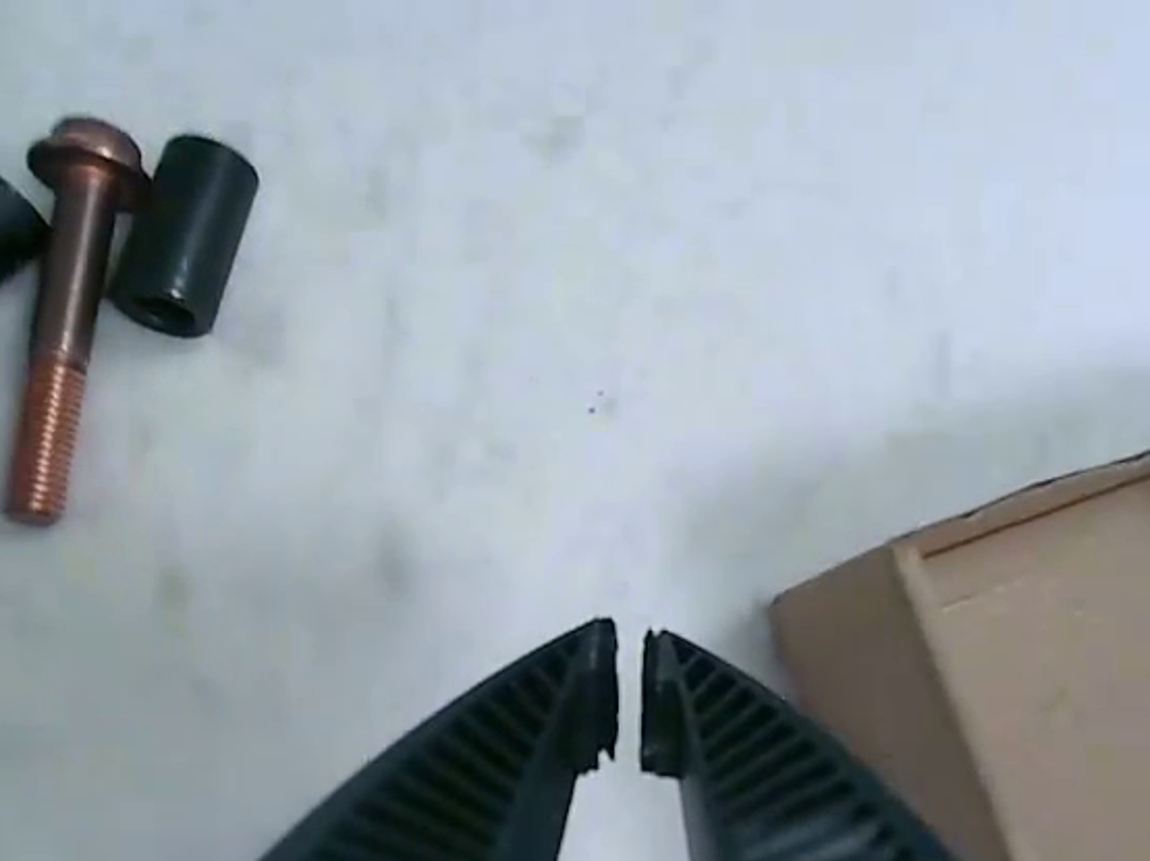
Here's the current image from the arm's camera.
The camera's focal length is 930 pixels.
In the real world, the longest dimension of the sleeve is about 37 mm.
Weighing the sleeve against the cardboard box for camera distance, the nearer is the sleeve.
The sleeve at pixel (185, 233) and the cardboard box at pixel (1109, 687) sit about 210 mm from each other.
